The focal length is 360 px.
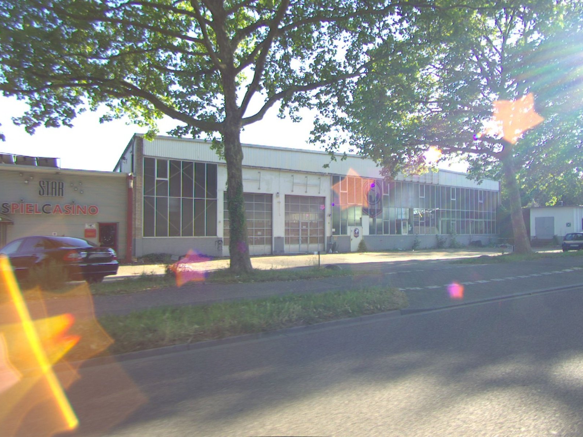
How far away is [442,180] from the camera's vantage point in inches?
1497

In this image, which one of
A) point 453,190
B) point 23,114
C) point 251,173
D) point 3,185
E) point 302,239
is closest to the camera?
point 23,114

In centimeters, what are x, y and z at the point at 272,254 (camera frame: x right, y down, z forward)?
(-139, 245, 2551)

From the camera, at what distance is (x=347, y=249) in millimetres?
30283

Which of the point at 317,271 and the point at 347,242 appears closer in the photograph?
the point at 317,271

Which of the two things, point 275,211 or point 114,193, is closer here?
point 114,193

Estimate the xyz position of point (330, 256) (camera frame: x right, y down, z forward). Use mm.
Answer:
(2591, 2414, 23806)

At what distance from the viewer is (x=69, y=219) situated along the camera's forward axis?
2050 centimetres

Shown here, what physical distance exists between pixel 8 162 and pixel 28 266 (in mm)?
15543

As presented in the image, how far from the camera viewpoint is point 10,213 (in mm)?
19091

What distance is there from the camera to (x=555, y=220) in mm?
36605

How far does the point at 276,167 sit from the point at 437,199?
62.7 ft

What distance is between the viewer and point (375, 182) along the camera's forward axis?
33.2m

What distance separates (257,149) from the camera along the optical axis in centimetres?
2677

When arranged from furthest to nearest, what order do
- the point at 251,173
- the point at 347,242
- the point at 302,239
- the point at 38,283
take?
the point at 347,242
the point at 302,239
the point at 251,173
the point at 38,283

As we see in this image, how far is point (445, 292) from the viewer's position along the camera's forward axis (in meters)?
8.56

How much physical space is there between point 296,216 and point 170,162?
410 inches

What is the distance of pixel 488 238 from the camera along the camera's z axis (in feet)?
131

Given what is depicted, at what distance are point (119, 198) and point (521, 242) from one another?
22.4 metres

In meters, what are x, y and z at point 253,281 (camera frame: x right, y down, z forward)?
(-0.97, 1.54, 9.12)

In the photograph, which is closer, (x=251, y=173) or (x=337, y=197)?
(x=251, y=173)

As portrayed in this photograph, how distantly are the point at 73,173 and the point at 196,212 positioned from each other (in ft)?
24.5

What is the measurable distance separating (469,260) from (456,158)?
44.0 ft
